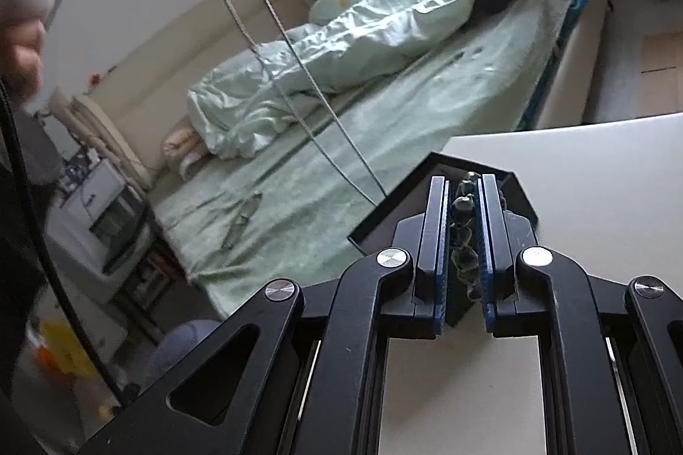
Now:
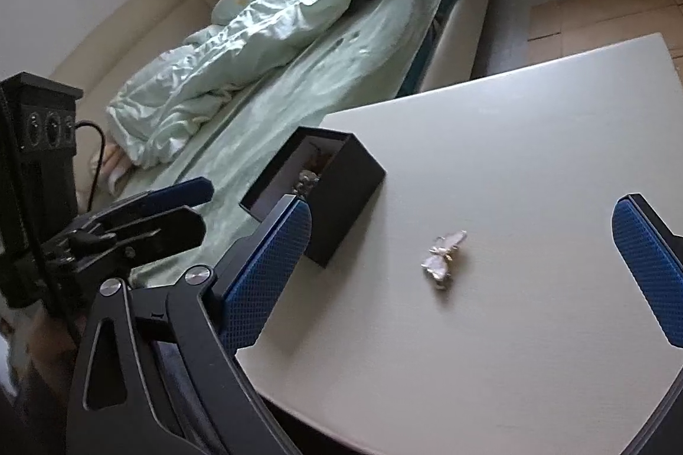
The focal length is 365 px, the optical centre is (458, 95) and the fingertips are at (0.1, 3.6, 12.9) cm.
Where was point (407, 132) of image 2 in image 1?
[561, 171]
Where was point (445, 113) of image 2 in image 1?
[600, 152]
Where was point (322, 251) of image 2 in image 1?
[455, 306]
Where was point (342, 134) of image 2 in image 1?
[486, 168]
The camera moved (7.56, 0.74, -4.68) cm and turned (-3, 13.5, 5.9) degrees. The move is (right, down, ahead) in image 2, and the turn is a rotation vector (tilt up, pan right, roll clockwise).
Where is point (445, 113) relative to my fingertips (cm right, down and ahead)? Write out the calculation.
Match in image 1: (600, 152)
Lens distortion: too large to triangulate
Depth by eye ~ 37.3 cm
Right of the camera = (x - centre x) * depth / focal length = (445 - 458) * 37.3 / 365 = -1.3 cm
Down from the camera = (y - centre y) * depth / focal length = (113 - 95) * 37.3 / 365 = 1.8 cm
Offset = (right, down, depth) - fingertips = (-1.3, 1.8, 37.3) - (0.1, 3.6, 12.9) = (-1.4, -1.8, 24.4) cm
Between the fingers? no
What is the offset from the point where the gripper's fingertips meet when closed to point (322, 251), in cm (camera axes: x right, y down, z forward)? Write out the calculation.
Match in image 1: (455, 306)
Lens distortion: too large to triangulate
Depth by eye ~ 27.8 cm
Right of the camera ~ -11.8 cm
Down from the camera ~ 13.4 cm
Offset = (right, down, depth) - fingertips = (-11.8, 13.4, 27.8) - (0.1, 3.6, 12.9) = (-11.9, 9.8, 14.9) cm
Between the fingers? no
